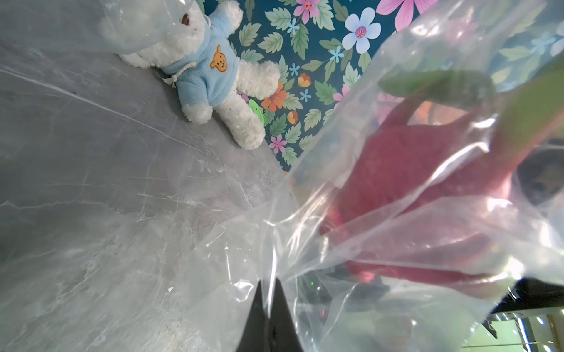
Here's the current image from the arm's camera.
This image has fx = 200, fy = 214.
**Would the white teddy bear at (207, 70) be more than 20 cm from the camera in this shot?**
Yes

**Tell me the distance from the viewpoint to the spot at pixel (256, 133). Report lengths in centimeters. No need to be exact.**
Depth: 42 cm.

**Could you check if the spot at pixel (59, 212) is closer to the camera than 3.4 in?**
No

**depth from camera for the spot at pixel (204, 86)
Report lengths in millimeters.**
Somewhere near 330 mm.

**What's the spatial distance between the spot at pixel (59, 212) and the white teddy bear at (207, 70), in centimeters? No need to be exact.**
Around 26 cm, point to point.

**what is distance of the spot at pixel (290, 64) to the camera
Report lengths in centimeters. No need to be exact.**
It's about 56 cm away.

